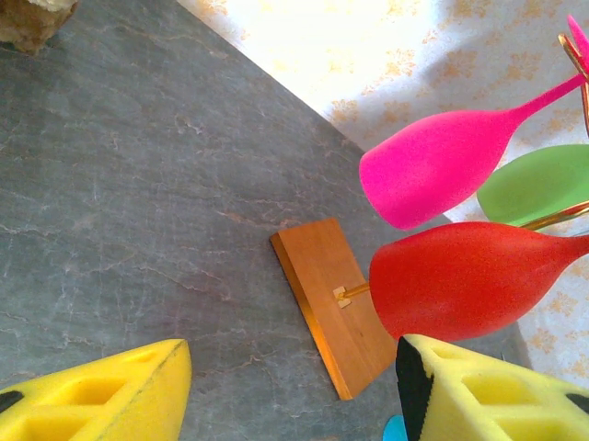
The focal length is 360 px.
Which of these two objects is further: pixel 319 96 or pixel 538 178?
pixel 319 96

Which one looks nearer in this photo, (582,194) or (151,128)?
(582,194)

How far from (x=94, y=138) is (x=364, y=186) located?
27.5 cm

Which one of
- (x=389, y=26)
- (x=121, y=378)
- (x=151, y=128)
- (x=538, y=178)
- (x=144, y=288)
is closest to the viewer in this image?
(x=121, y=378)

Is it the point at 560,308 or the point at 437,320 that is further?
the point at 560,308

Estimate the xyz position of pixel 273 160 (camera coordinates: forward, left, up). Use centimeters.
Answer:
(53.2, 2.4, 9.0)

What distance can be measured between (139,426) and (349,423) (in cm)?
41.1

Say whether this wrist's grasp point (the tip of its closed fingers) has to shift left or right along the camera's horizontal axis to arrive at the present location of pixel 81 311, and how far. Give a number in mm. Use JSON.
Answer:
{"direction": "left", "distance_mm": 172}

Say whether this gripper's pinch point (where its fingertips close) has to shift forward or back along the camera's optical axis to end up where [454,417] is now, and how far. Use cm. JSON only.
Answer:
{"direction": "back", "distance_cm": 3.2}

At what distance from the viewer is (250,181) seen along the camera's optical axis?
484 mm

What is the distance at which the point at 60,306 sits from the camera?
287 mm

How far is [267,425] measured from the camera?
0.352 metres

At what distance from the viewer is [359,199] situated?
636 millimetres

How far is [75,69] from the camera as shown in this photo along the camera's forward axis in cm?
38.7

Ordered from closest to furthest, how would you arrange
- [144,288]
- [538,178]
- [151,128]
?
[144,288], [538,178], [151,128]

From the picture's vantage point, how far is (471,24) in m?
0.526

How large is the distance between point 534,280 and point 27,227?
367 mm

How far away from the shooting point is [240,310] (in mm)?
390

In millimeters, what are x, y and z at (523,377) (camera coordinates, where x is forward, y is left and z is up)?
(67, -44, -29)

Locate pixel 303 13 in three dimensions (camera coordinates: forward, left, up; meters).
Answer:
(0.545, -0.020, 0.316)

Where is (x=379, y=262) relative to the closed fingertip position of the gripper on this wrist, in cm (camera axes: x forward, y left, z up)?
(16.4, -6.3, 0.6)

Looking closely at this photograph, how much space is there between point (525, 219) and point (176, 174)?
0.376 m

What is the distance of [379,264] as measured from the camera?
0.257 metres

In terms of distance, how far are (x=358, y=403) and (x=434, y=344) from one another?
40.6 cm

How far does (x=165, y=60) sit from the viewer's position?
1.572ft

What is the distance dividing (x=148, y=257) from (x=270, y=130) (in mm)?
293

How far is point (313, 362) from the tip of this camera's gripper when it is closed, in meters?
0.353
